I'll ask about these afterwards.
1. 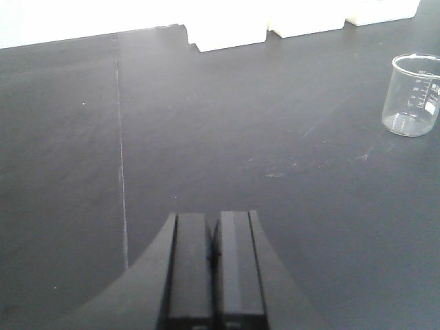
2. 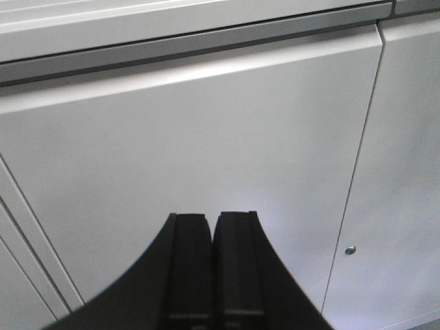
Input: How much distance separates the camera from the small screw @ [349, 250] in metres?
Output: 0.614 meters
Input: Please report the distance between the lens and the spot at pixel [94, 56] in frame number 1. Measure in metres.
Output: 0.652 meters
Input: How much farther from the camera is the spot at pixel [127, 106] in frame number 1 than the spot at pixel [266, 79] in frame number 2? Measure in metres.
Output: 0.114 meters
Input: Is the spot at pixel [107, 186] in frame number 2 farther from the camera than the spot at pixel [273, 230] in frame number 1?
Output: yes
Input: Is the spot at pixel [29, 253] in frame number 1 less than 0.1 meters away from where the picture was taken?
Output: no
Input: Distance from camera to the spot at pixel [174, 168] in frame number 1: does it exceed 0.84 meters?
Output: no
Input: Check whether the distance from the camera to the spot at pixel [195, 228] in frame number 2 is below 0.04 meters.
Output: no
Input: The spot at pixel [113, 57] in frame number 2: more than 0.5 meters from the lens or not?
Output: no
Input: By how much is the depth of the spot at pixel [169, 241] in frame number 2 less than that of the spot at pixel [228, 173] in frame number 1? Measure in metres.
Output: 0.256 meters
